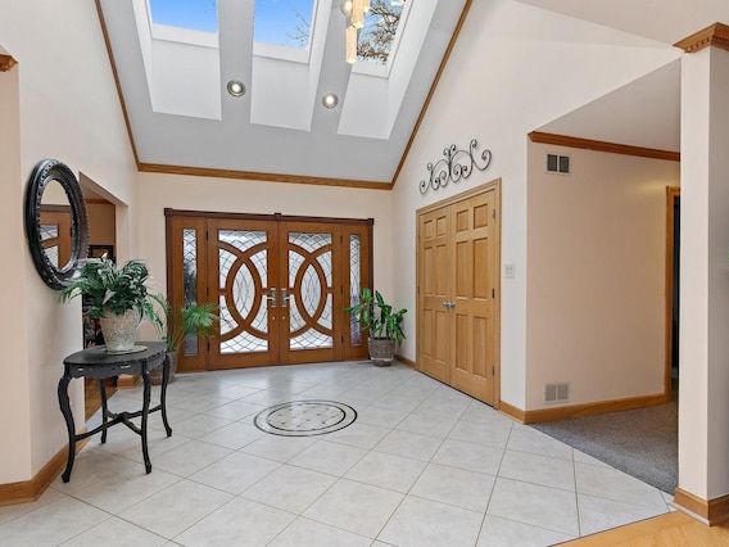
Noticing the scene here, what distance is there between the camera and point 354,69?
469 centimetres

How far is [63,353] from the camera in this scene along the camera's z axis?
275 cm

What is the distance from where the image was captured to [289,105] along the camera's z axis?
4717mm

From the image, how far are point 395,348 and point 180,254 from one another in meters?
3.11

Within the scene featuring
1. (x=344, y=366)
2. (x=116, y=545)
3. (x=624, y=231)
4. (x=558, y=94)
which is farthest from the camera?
(x=344, y=366)

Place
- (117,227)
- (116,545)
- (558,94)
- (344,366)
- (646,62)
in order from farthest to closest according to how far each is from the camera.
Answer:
(344,366)
(117,227)
(558,94)
(646,62)
(116,545)

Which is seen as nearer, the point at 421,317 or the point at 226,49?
the point at 226,49

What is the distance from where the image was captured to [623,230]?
11.9 feet

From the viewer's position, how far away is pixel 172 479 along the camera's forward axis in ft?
8.06

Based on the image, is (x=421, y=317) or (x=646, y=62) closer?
(x=646, y=62)

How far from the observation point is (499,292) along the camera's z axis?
365cm

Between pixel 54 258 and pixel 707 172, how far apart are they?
3.83 m

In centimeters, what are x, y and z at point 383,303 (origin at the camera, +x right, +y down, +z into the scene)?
(25, 41, 552)

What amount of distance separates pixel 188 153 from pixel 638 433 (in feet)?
17.5

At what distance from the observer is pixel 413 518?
2065 mm

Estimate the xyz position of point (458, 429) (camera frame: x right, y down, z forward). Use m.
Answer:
(0.75, 1.25, 3.24)

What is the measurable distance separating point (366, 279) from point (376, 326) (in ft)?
2.36

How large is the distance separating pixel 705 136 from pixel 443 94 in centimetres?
288

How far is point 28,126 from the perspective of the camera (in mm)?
2301

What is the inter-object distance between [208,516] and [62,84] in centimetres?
295

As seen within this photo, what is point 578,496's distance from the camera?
7.47 ft

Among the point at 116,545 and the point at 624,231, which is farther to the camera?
the point at 624,231

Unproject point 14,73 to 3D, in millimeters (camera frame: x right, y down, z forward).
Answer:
(-1918, -1094, 2180)
